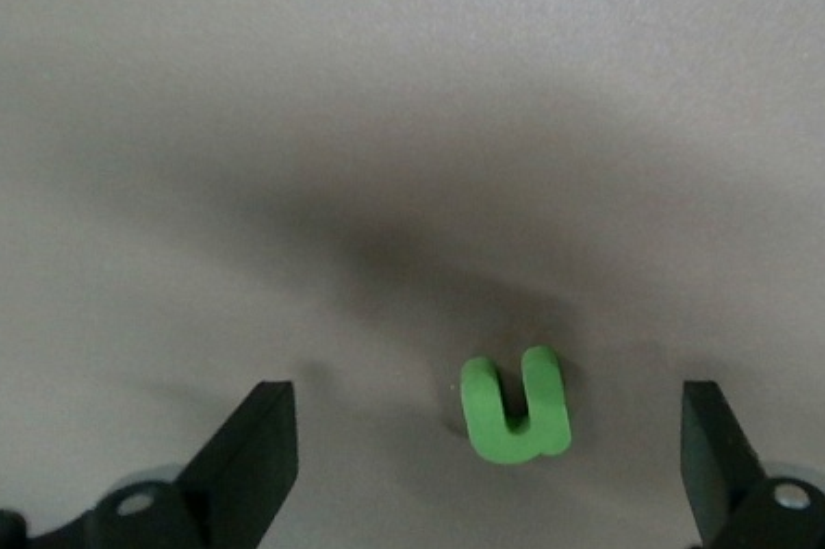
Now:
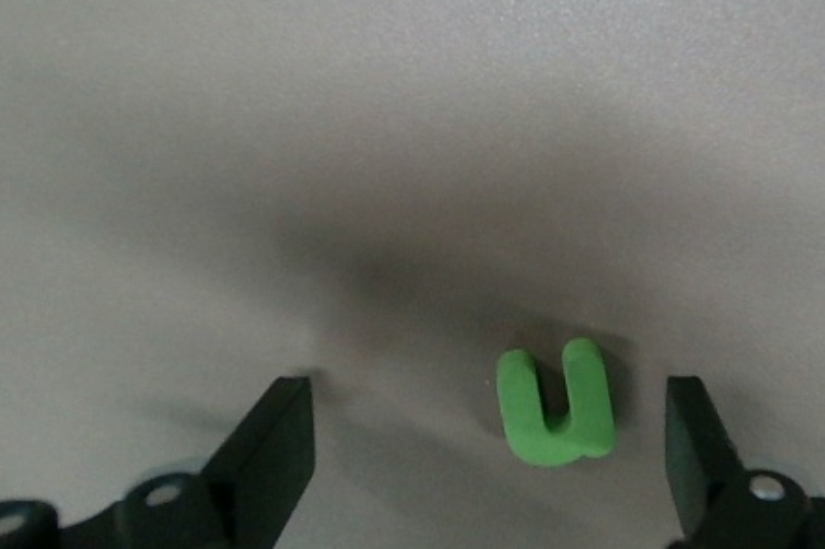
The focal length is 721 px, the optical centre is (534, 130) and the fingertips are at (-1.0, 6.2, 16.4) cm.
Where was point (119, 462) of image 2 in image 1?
[115, 446]
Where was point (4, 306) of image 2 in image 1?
[4, 293]
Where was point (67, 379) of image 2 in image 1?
[66, 363]
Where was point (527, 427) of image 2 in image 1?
[489, 428]
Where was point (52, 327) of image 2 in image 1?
[51, 313]
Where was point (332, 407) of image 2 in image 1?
[319, 393]
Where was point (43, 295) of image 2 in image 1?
[42, 283]
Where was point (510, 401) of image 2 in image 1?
[473, 405]
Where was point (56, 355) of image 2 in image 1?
[55, 340]
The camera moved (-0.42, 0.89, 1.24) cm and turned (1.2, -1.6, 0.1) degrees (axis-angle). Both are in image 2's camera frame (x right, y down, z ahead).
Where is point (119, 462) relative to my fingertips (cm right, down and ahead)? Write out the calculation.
Match in image 1: (115, 446)
Lens distortion: too large to triangulate
Depth by eye ≈ 15.4 cm
Right of the camera ≈ -9.0 cm
Down from the camera ≈ 7.2 cm
From the fingertips = (right, down, depth) − fingertips = (-9.0, 7.2, 15.4) − (-1.0, 6.2, 16.4) = (-8.0, 1.0, -1.0) cm
Between the fingers? no
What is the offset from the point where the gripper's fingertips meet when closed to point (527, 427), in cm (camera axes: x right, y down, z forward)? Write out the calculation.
Match in image 1: (489, 428)
Lens distortion: small
Corrected for the turn = (489, 428) rotated by (-1.2, 1.6, -0.1) degrees = (509, 445)
Parallax in x = 509 − 527 = -18 px
Pixels from centre = 509 − 534 = -25 px
Depth = (focal length × move right − pixels from centre × move ahead) ÷ parallax = (721 × (-0.42) − (-25) × 1.24) ÷ (-18) = (-302.82 − (-31)) ÷ (-18) = -271.82 ÷ (-18) = 15.1 cm
Right of the camera = (x − centre x) × depth ÷ focal length = (527 − 534) × 15.1 ÷ 721 = -0.1 cm
Down from the camera = (y − centre y) × depth ÷ focal length = (427 − 130) × 15.1 ÷ 721 = 6.2 cm
From the fingertips = (right, down, depth) − fingertips = (-0.1, 6.2, 15.1) − (-1.0, 6.2, 16.4) = (0.9, 0.0, -1.3) cm
Between the fingers? yes
